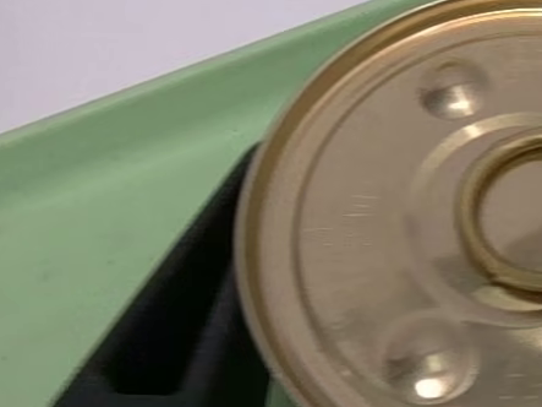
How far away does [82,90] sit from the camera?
0.178 m

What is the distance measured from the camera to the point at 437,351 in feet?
0.248

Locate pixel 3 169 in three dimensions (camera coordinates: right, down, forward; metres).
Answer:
(-0.046, -0.006, 0.156)

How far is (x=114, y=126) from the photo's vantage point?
15.4cm

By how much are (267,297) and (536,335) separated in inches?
1.08

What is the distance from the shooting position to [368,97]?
9.2 cm

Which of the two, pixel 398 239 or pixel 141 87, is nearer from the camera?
pixel 398 239

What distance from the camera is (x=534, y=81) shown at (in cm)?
8.7

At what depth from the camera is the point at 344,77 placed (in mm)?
94

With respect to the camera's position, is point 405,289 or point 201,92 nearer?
point 405,289

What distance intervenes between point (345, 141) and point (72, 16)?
0.392 ft

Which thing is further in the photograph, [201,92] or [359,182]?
[201,92]

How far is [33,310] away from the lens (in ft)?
0.483

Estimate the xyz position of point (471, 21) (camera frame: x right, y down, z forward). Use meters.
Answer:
(0.024, -0.022, 0.093)

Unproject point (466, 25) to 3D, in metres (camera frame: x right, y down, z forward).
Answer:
(0.023, -0.022, 0.093)

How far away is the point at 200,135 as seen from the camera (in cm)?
15.5

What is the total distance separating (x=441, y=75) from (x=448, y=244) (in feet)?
0.072

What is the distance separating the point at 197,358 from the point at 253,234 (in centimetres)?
1.4

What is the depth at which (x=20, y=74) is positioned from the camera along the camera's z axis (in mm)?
186

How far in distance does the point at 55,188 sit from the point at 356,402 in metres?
0.096
